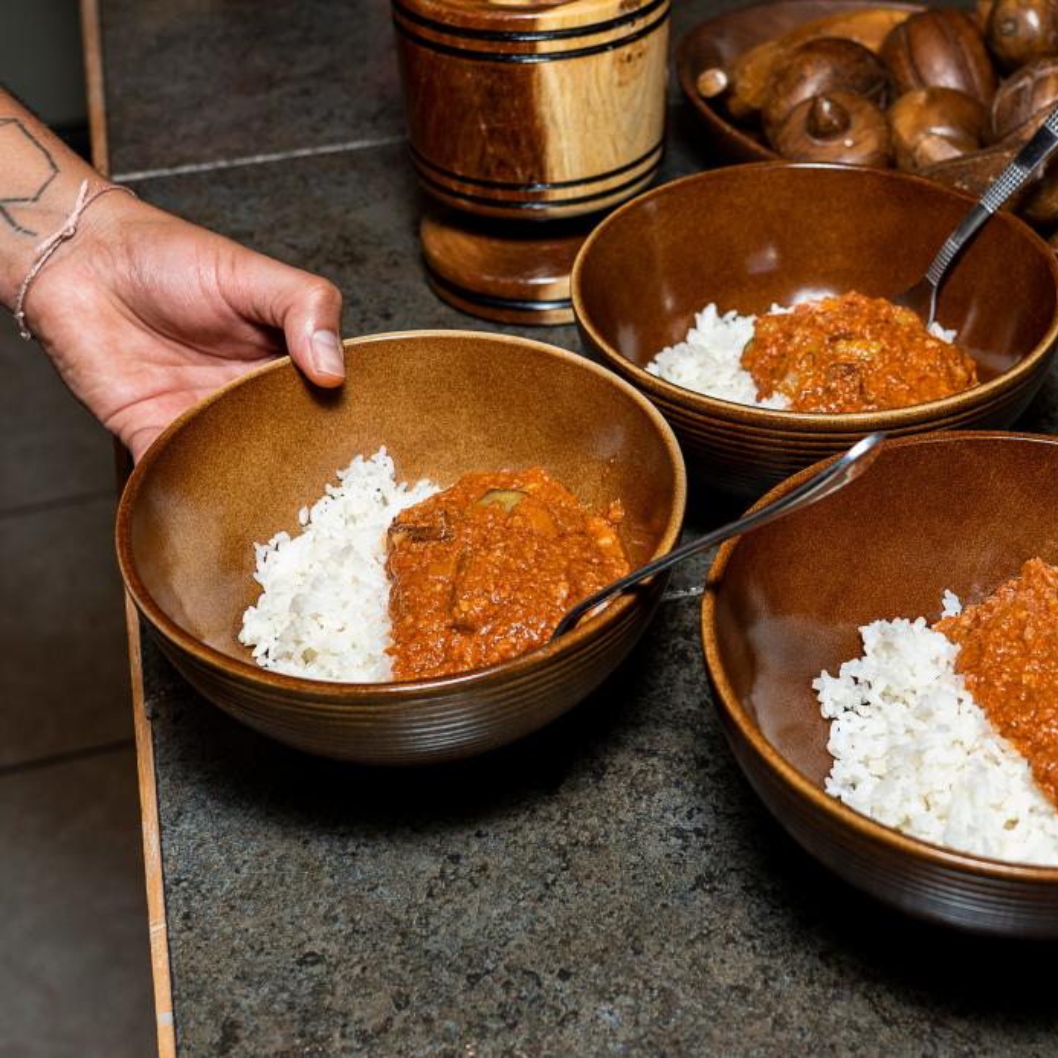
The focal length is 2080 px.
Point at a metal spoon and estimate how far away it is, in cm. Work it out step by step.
Position in the image: (742, 525)
Edge pixels: (550, 635), (883, 440)
Size in pixels = √((883 − 550)² + (635 − 440)²) = 386 px
True size ≈ 10.7 cm
Depth = focal length × true size ÷ size in pixels = 2080 × 10.7 ÷ 386 = 57.7 cm
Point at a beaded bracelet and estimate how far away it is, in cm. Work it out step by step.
Position in the image: (57, 245)
Edge pixels: (14, 315), (109, 183)
Size in pixels = √((109 − 14)² + (315 − 183)²) = 163 px
True size ≈ 5.8 cm
Depth = focal length × true size ÷ size in pixels = 2080 × 5.8 ÷ 163 = 74.0 cm
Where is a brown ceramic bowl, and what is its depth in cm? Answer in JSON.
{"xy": [973, 551], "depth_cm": 65.6}
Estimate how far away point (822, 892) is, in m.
0.597
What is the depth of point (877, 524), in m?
0.642
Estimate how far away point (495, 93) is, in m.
0.769
